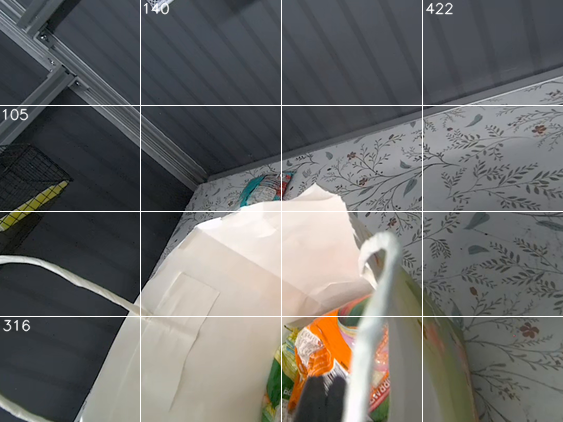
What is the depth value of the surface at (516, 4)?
422 millimetres.

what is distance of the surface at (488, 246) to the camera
380 millimetres.

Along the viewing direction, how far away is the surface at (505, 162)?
420 millimetres.

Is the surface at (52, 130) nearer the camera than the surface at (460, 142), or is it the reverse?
The surface at (460, 142).

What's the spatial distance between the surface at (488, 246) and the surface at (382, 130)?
300 millimetres.

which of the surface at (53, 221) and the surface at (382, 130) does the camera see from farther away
The surface at (53, 221).

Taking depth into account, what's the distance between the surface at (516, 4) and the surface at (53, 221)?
891 millimetres.

